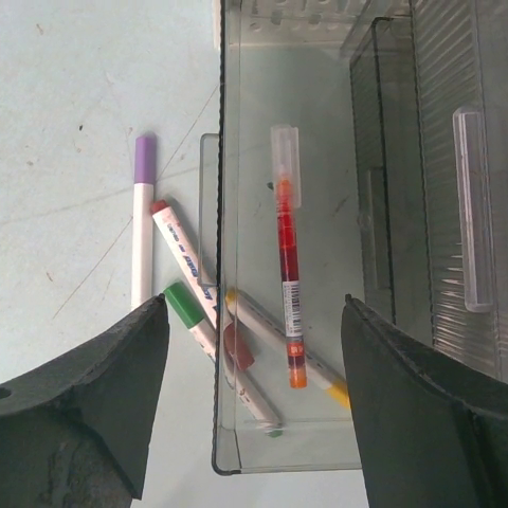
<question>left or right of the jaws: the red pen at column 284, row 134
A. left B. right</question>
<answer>B. right</answer>
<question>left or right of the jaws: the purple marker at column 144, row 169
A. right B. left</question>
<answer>B. left</answer>
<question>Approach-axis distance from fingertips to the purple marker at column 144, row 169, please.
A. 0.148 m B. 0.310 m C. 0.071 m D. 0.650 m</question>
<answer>A. 0.148 m</answer>
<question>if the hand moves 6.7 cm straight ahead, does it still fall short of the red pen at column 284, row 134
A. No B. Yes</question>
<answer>B. Yes</answer>
